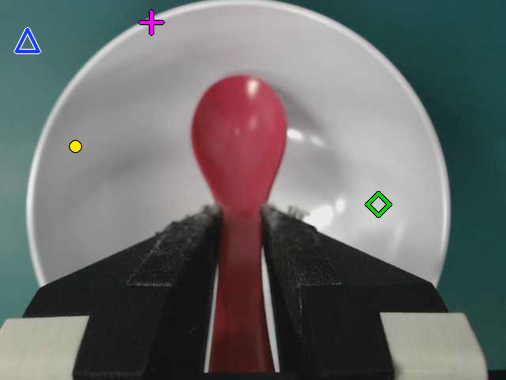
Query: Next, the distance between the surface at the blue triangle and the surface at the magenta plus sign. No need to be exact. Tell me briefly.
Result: Around 10 centimetres.
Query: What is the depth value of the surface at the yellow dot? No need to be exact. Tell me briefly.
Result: It's roughly 22 centimetres from the lens.
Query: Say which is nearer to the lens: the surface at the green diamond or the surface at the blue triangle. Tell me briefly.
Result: the surface at the green diamond
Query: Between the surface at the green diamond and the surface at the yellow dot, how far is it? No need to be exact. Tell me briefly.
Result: Approximately 13 centimetres.
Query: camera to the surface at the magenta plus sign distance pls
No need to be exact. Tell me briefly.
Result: 20 centimetres from the camera.
